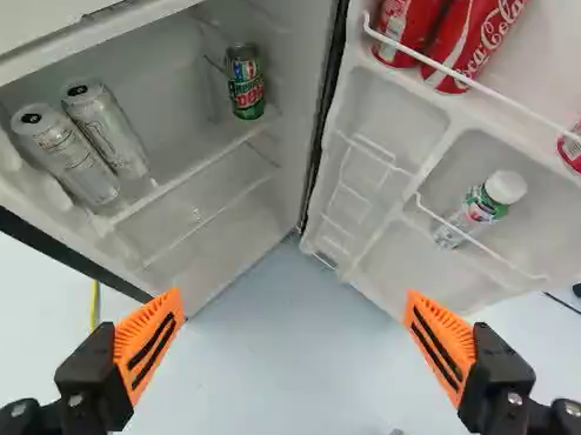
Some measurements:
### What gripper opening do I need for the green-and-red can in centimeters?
6.4

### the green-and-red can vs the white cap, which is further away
green-and-red can

